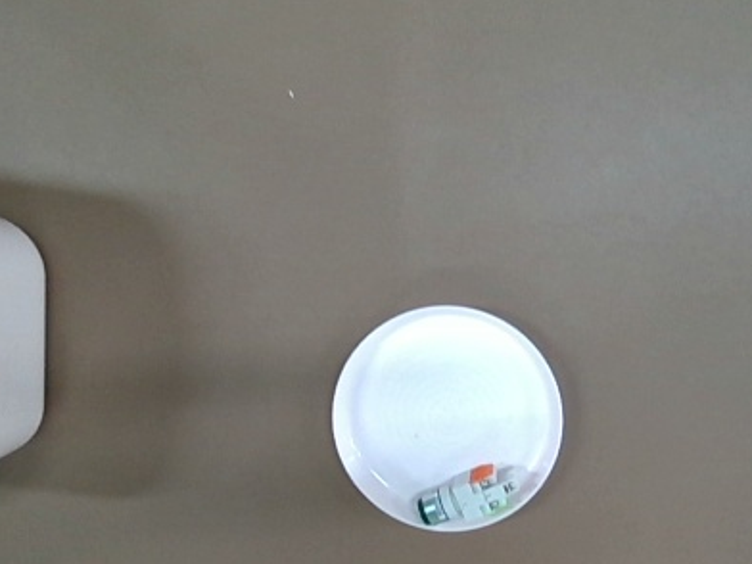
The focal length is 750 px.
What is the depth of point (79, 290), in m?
0.609
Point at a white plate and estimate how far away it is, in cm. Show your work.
Pixel: (446, 392)
Edges: (332, 419), (561, 419)
Apparent span = 561 - 332 = 229 px
Actual span: about 18.3 cm
Distance from the camera = focal length * actual span / apparent span = 750 * 18.3 / 229 = 59.9 cm
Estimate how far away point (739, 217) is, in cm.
56.7
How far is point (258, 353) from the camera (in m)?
0.610
